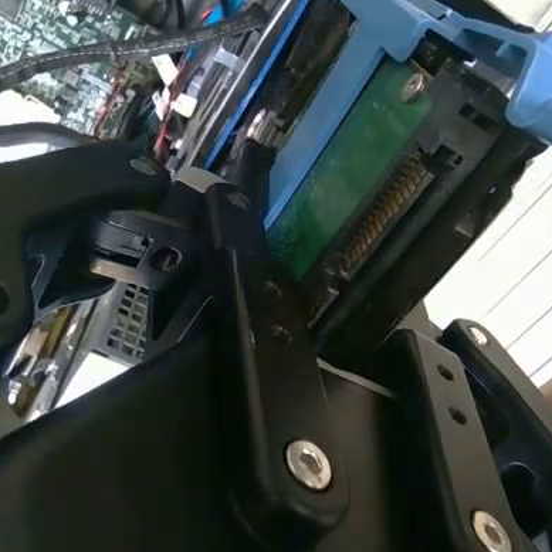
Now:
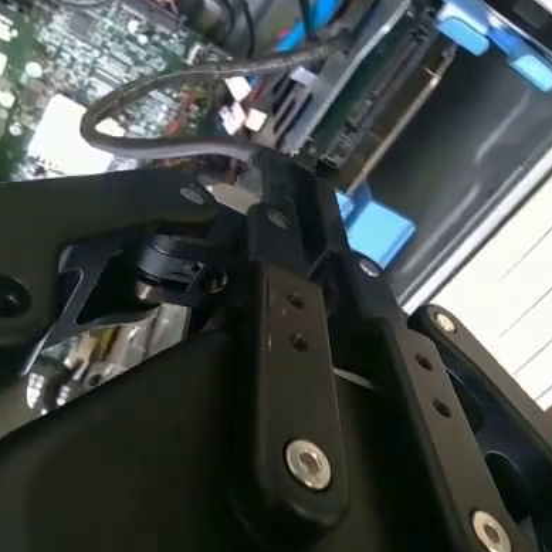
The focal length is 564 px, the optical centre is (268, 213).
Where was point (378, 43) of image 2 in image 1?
[282, 19]
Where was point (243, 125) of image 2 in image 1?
[175, 111]
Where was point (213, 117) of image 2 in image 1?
[143, 102]
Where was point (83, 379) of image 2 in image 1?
[29, 375]
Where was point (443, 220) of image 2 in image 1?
hidden
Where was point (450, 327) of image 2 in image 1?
on the gripper
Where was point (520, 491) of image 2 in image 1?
on the gripper
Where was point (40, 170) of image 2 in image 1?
out of view
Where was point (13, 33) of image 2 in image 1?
out of view
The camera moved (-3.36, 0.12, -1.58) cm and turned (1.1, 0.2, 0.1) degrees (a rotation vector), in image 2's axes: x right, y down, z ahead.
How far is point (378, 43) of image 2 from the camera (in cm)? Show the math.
Match in image 1: (282, 19)
Lens distortion: small
With the camera's turn undone = (282, 19) rotated by (-1.1, -0.2, -0.1) degrees = (280, 31)
Disparity in x = 280 - 378 = -98 px
Pixels from centre = 280 - 268 = 12 px
Depth = (focal length · move right - pixels from centre · move ahead) / disparity = (564 · (-3.36) - 12 · (-1.58)) / (-98) = (-1895.04 - (-18.96)) / (-98) = -1876.08 / (-98) = 19.1 cm
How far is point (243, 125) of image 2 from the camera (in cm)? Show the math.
Match in image 1: (175, 111)
Lens distortion: small
With the camera's turn undone = (175, 111) rotated by (-1.1, -0.2, -0.1) degrees = (173, 122)
Disparity in x = 173 - 243 = -70 px
Pixels from centre = 173 - 268 = -95 px
Depth = (focal length · move right - pixels from centre · move ahead) / disparity = (564 · (-3.36) - (-95) · (-1.58)) / (-70) = (-1895.04 - 150.1) / (-70) = -2045.14 / (-70) = 29.2 cm
